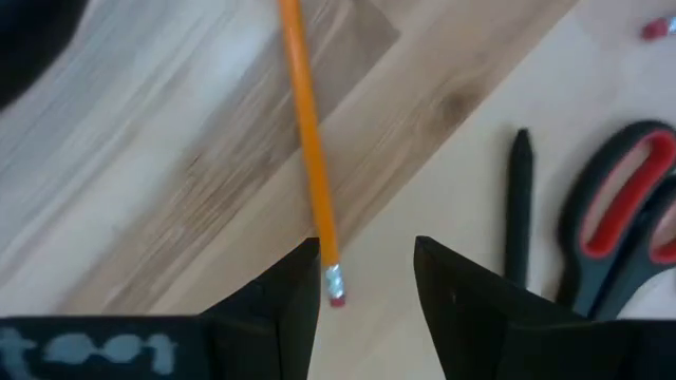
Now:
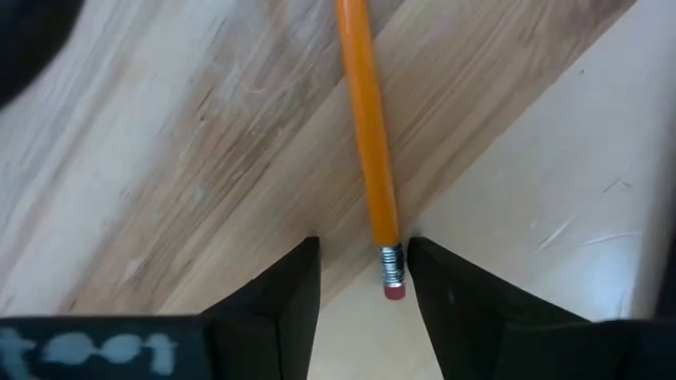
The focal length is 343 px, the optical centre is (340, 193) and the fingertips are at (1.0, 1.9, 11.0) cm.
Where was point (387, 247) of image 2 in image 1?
[332, 265]
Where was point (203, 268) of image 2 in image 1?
[178, 291]
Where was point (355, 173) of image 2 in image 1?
[304, 214]
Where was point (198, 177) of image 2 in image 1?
[181, 219]
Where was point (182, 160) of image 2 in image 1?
[169, 205]
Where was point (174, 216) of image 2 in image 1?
[158, 249]
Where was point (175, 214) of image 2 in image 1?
[159, 247]
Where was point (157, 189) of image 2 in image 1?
[146, 227]
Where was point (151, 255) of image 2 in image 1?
[133, 281]
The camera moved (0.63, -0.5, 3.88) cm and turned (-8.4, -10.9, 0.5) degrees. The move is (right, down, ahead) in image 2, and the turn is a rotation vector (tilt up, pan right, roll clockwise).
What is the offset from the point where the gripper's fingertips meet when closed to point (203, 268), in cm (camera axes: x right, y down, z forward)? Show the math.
Match in image 1: (178, 291)
Lens distortion: small
Without the rotation = (178, 291) rotated by (8.4, 10.9, -0.5) degrees = (256, 235)
Shift in x = 256 - 203 = 53 px
Pixels from centre = 256 - 340 = -84 px
Depth = (focal length × move right - pixels from centre × move ahead) / shift = (343 × 0.63 - (-84) × 3.88) / 53 = (216.09 - (-325.92)) / 53 = 542.01 / 53 = 10.2 cm
Right of the camera = (x - centre x) × depth / focal length = (203 - 340) × 10.2 / 343 = -4.1 cm
Down from the camera = (y - centre y) × depth / focal length = (268 - 193) × 10.2 / 343 = 2.2 cm
From the fingertips = (right, down, depth) - fingertips = (-4.1, 2.2, 10.2) - (1.0, 1.9, 11.0) = (-5.1, 0.3, -0.8) cm
Between the fingers? no
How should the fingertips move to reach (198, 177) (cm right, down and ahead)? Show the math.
Match in image 1: (181, 219)
Lens distortion: small
Without the rotation = (181, 219) rotated by (8.4, 10.9, -0.5) degrees = (255, 169)
Shift in x = 255 - 198 = 57 px
Pixels from centre = 255 - 340 = -85 px
Depth = (focal length × move right - pixels from centre × move ahead) / shift = (343 × 0.63 - (-85) × 3.88) / 57 = (216.09 - (-329.8)) / 57 = 545.89 / 57 = 9.6 cm
Right of the camera = (x - centre x) × depth / focal length = (198 - 340) × 9.6 / 343 = -4.0 cm
Down from the camera = (y - centre y) × depth / focal length = (177 - 193) × 9.6 / 343 = -0.4 cm
From the fingertips = (right, down, depth) - fingertips = (-4.0, -0.4, 9.6) - (1.0, 1.9, 11.0) = (-5.0, -2.3, -1.4) cm
Between the fingers? no
